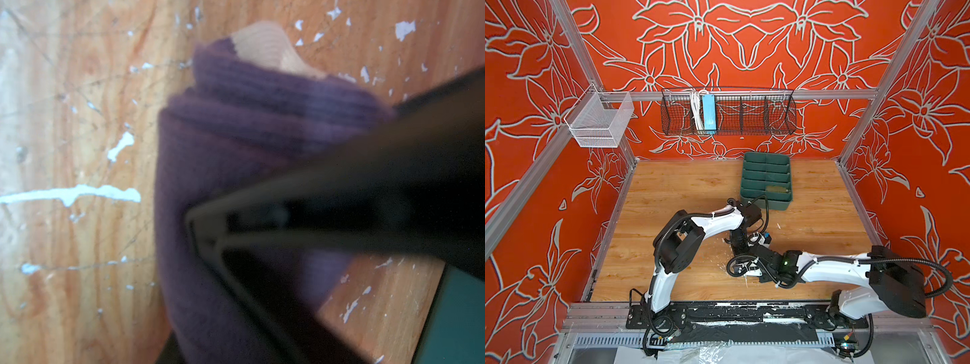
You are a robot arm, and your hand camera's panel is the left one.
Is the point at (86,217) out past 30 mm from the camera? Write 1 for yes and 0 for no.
1
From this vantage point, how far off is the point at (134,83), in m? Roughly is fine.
about 0.07 m
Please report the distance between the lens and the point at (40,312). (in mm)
about 73 mm
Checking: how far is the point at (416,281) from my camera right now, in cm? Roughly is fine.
about 22 cm
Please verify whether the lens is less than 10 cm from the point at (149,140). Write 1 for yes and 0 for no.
1
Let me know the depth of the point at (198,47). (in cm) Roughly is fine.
about 8 cm
